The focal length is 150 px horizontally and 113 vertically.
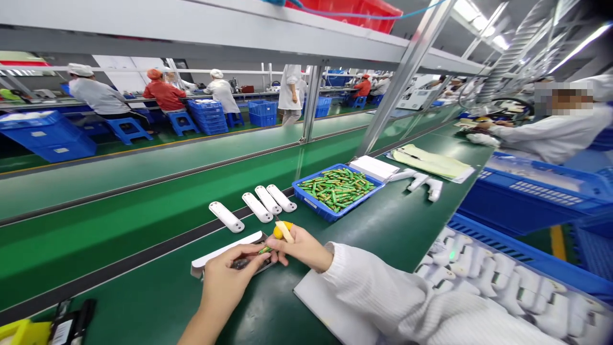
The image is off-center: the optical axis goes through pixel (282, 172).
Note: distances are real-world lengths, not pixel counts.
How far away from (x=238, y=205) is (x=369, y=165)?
481 millimetres

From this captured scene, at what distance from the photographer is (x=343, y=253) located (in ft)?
0.829

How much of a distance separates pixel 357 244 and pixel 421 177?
0.457 m

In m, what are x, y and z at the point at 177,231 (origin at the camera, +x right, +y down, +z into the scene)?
(-0.282, 0.210, 0.402)

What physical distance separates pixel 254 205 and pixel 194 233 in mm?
176

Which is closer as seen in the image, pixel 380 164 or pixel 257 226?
pixel 257 226

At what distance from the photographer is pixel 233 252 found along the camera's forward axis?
22.3 centimetres

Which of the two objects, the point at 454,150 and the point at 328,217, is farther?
the point at 454,150

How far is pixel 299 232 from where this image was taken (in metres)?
0.271

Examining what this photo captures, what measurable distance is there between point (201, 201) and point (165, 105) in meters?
2.988

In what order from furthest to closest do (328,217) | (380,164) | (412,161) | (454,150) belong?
(454,150) > (412,161) > (380,164) > (328,217)

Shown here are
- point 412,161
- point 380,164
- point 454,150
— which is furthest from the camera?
point 454,150

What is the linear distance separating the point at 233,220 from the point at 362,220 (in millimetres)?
362

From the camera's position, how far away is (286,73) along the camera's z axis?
2009mm

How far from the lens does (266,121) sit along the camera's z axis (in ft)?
10.563

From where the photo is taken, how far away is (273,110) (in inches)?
124.68

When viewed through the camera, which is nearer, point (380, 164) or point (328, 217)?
point (328, 217)

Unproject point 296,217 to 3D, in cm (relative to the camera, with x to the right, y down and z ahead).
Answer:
(3.8, 17.0, 43.1)

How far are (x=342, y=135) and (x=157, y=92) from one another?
2.850 metres

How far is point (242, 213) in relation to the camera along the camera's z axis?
0.439 m

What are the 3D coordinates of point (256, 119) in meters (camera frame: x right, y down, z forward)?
(-0.567, -1.498, 3.193)

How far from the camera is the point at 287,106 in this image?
2445 millimetres

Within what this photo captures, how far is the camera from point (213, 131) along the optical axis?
2.859 metres
